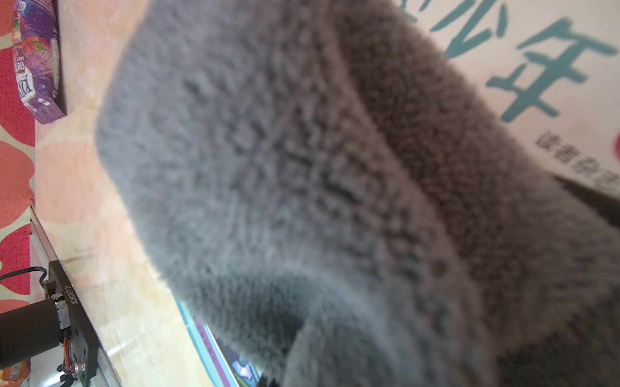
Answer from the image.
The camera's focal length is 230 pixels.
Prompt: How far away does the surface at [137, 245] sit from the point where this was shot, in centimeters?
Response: 20.7

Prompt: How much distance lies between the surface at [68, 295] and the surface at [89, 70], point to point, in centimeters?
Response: 28.4

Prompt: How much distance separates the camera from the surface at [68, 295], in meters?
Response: 0.322

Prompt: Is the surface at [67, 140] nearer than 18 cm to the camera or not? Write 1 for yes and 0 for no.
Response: 0

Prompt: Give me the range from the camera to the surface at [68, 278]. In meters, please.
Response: 0.345

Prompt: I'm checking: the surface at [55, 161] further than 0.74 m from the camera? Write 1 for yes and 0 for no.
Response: 0

